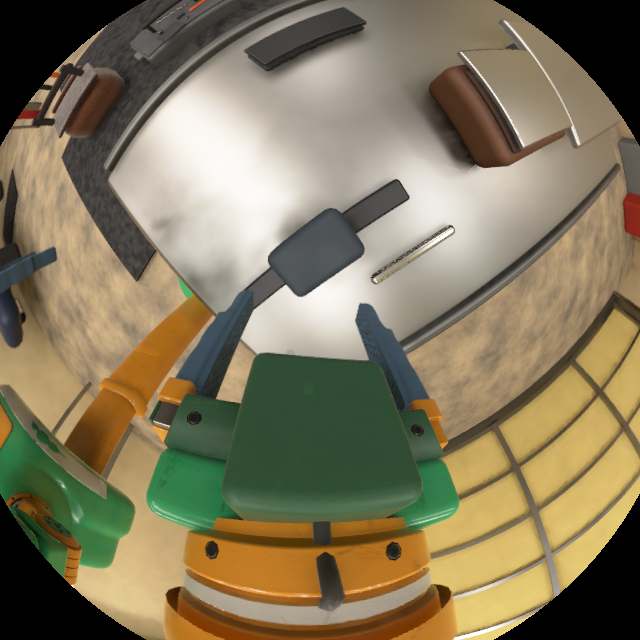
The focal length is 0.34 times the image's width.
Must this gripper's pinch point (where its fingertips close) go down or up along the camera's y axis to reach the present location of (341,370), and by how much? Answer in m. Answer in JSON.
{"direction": "down", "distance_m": 0.022}

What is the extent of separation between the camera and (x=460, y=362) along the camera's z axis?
1.38 metres

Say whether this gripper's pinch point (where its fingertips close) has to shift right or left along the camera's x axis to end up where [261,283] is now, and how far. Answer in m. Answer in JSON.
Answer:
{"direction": "left", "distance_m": 0.063}

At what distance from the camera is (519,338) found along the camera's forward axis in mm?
1291

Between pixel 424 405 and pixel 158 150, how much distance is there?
40.0 centimetres

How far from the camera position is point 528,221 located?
0.734 ft

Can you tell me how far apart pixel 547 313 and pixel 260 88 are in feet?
7.59

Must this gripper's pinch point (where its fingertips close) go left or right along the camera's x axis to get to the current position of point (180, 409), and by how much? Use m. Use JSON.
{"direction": "left", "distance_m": 0.030}

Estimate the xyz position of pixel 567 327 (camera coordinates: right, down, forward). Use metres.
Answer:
(2.643, 0.080, 1.252)

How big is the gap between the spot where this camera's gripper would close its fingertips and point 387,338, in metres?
0.07

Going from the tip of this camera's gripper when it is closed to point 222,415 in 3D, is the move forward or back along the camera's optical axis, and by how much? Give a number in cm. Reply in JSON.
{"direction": "back", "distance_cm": 11.4}

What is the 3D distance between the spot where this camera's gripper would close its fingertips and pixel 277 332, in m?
0.17

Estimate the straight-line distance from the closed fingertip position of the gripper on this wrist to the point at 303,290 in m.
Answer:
0.06

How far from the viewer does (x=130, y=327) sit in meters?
1.23

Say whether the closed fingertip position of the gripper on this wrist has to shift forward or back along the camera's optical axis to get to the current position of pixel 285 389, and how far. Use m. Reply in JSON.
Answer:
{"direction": "back", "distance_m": 0.128}

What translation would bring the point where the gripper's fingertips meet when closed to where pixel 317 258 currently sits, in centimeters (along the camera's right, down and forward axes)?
(0.8, -4.9, 3.9)

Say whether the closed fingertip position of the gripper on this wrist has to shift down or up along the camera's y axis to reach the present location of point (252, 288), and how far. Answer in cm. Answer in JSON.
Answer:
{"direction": "up", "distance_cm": 3.0}

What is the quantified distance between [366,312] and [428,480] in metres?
0.12

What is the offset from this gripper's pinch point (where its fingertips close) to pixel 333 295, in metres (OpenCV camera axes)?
(0.029, -0.023, 0.129)

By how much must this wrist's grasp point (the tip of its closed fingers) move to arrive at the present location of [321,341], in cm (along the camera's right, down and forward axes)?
(1.3, 4.3, 16.6)
